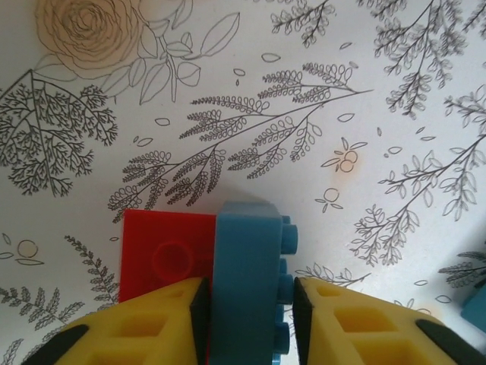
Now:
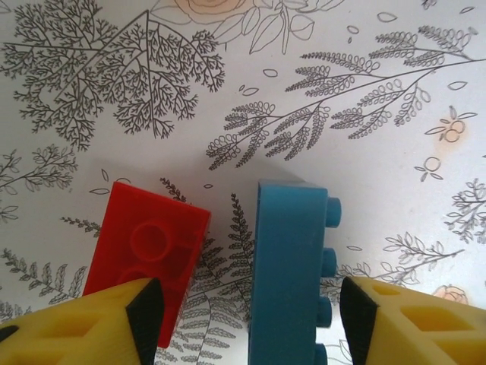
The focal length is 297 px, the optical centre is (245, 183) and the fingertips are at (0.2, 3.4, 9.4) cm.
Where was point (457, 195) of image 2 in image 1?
[358, 222]
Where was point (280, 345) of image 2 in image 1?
out of view
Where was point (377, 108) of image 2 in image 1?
[271, 146]
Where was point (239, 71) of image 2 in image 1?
[131, 123]
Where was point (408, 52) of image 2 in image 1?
[296, 89]
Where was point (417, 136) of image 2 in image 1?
[313, 169]
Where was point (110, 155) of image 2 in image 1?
[9, 218]
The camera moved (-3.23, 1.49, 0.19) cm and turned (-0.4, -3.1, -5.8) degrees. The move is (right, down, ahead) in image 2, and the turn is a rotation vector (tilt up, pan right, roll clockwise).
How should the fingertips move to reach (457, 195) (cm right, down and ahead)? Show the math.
Same point in image 1: (358, 222)
Lens distortion: small
Without the rotation = (358, 222) rotated by (0.4, 3.1, 5.8) degrees = (372, 233)
Parallax in x = 372 - 457 = -85 px
Pixels from centre = 372 - 245 = 127 px
Depth = (focal length * move right - pixels from centre * move ahead) / parallax = (297 * (-3.23) - 127 * 0.19) / (-85) = (-959.31 - 24.13) / (-85) = -983.44 / (-85) = 11.6 cm
Right of the camera = (x - centre x) * depth / focal length = (457 - 245) * 11.6 / 297 = 8.3 cm
Down from the camera = (y - centre y) * depth / focal length = (195 - 183) * 11.6 / 297 = 0.5 cm
Offset = (right, down, depth) - fingertips = (8.3, 0.5, 11.6) - (0.2, 3.4, 9.4) = (8.1, -2.9, 2.2) cm
Between the fingers? no
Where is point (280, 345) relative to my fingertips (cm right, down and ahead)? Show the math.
Same point in image 1: out of view, so can't triangulate
Depth ~ 9.3 cm
Right of the camera = (x - centre x) * depth / focal length = (280 - 245) * 9.3 / 297 = 1.1 cm
Down from the camera = (y - centre y) * depth / focal length = (345 - 183) * 9.3 / 297 = 5.1 cm
Offset = (right, down, depth) - fingertips = (1.1, 5.1, 9.3) - (0.2, 3.4, 9.4) = (0.9, 1.7, -0.1) cm
Between the fingers? maybe
